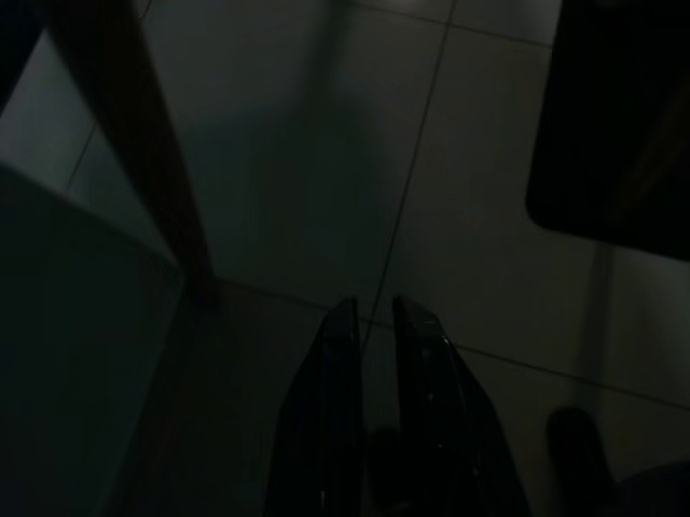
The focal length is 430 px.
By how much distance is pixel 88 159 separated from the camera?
76.1 centimetres

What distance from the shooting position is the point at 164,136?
1.074 feet

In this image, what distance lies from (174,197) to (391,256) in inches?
15.44

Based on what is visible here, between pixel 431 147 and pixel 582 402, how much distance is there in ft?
1.56

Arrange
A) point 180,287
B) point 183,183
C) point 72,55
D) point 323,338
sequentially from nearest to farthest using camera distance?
1. point 323,338
2. point 72,55
3. point 183,183
4. point 180,287

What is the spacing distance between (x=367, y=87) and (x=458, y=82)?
170 mm

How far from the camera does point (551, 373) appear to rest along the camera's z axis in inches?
25.73

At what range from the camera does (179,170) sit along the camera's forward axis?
37.1 cm

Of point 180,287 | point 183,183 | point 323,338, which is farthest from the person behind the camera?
point 180,287

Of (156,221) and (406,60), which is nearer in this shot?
(156,221)

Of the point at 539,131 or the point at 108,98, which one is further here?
the point at 539,131

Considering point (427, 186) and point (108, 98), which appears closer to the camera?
point (108, 98)

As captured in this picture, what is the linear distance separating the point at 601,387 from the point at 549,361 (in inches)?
3.38

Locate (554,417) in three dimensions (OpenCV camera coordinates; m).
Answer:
(0.313, 0.235, 0.637)

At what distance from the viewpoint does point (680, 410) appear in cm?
64.1

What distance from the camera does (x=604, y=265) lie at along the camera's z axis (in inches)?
27.32

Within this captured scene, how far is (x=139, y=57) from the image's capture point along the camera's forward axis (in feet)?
0.87

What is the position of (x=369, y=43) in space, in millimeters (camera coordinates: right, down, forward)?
(46, -411, 814)

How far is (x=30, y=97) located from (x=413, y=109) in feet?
2.31

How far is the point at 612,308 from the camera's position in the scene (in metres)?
0.68

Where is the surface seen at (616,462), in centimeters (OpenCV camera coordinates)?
(39.7, 29.7, 62.4)

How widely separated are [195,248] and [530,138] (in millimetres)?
602

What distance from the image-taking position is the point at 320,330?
0.297ft
